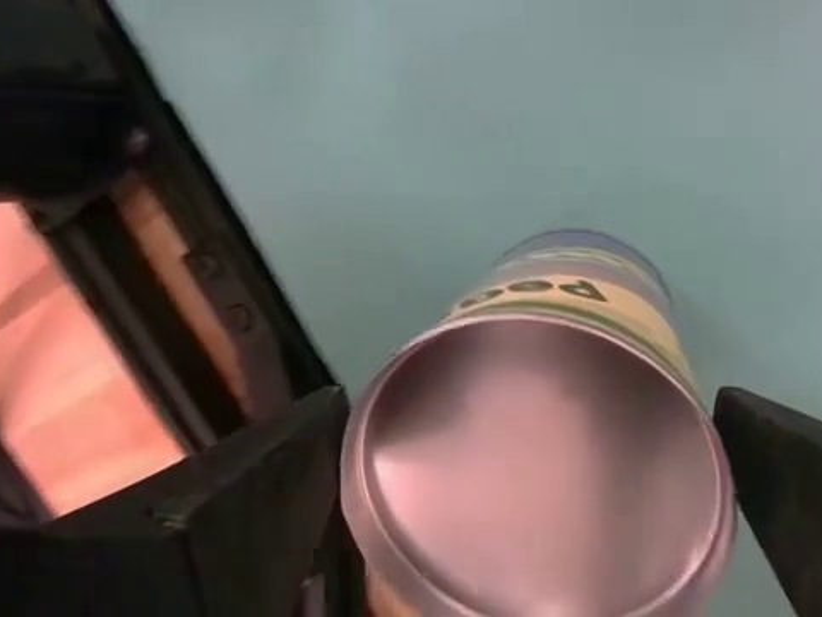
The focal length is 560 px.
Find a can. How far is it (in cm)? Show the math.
Location: (540, 455)
Opposite edges: (350, 423), (709, 423)
Apparent size = 709 - 350 = 359 px
Actual size ~ 5.8 cm
Depth = focal length * actual size / apparent size = 560 * 5.8 / 359 = 9.0 cm
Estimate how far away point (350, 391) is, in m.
0.21
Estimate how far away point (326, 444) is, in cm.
9.4
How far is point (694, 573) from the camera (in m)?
0.09
